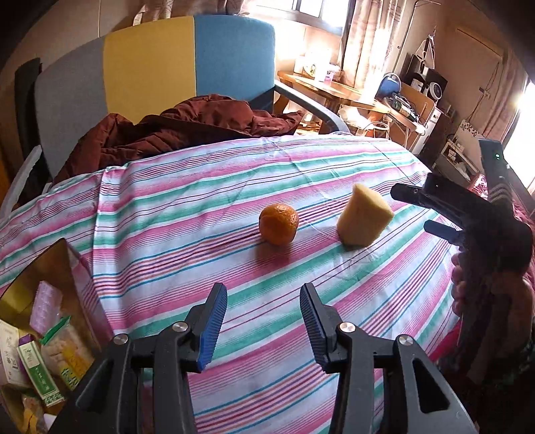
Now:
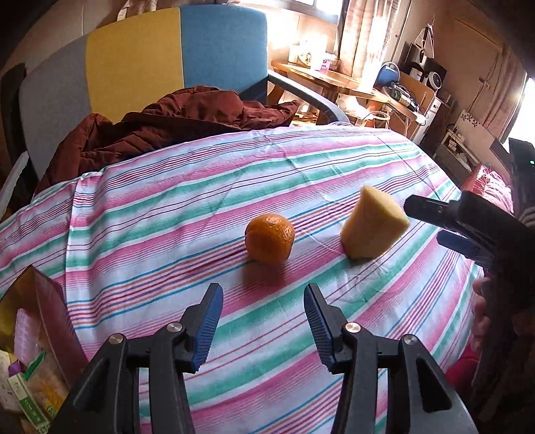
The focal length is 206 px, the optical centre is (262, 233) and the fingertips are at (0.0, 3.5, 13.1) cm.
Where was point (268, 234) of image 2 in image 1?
[278, 218]
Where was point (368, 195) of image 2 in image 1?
[359, 191]
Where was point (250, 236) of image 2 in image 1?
[263, 220]
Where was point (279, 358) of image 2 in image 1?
[286, 321]
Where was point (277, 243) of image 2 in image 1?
[285, 225]
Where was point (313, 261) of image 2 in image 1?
[314, 245]
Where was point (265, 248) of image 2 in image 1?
[275, 230]
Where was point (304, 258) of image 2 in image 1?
[306, 242]
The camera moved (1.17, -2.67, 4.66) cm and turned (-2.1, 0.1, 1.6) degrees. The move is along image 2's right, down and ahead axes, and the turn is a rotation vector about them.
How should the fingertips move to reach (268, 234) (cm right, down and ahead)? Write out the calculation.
Same point in image 1: (278, 218)
Lens distortion: small
Without the rotation = (278, 218) rotated by (2.1, -0.1, -1.6) degrees = (277, 210)
Parallax in y = 210 - 234 = -24 px
Pixels from centre = 210 - 233 = -23 px
Depth = (focal length * move down - pixels from centre * move ahead) / parallax = (206 * (-2.67) - (-23) * 4.66) / (-24) = (-550.02 - (-107.18)) / (-24) = -442.84 / (-24) = 18.5 cm
Right of the camera = (x - centre x) * depth / focal length = (268 - 262) * 18.5 / 206 = 0.5 cm
Down from the camera = (y - centre y) * depth / focal length = (234 - 233) * 18.5 / 206 = 0.1 cm
From the fingertips = (right, down, depth) - fingertips = (0.5, 0.1, 18.5) - (0.0, 3.5, 13.1) = (0.5, -3.4, 5.4) cm
Would the fingertips close on that exact spot? no
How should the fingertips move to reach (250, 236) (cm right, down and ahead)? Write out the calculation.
Same point in image 1: (263, 220)
Lens distortion: small
Without the rotation = (263, 220) rotated by (2.1, -0.1, -1.6) degrees = (262, 212)
Parallax in y = 212 - 236 = -24 px
Pixels from centre = 212 - 233 = -21 px
Depth = (focal length * move down - pixels from centre * move ahead) / parallax = (206 * (-2.67) - (-21) * 4.66) / (-24) = (-550.02 - (-97.86)) / (-24) = -452.16 / (-24) = 18.8 cm
Right of the camera = (x - centre x) * depth / focal length = (250 - 262) * 18.8 / 206 = -1.1 cm
Down from the camera = (y - centre y) * depth / focal length = (236 - 233) * 18.8 / 206 = 0.3 cm
From the fingertips = (right, down, depth) - fingertips = (-1.1, 0.3, 18.8) - (0.0, 3.5, 13.1) = (-1.1, -3.2, 5.7) cm
Would the fingertips close on that exact spot? no
